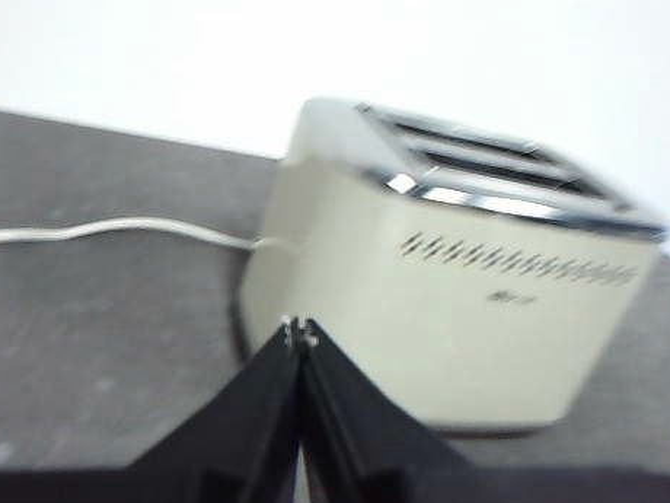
how far do I still have to push forward to be even with the toaster That'd be 8.8 in.
With respect to the gripper, is the toaster located on the left or on the right? Should be right.
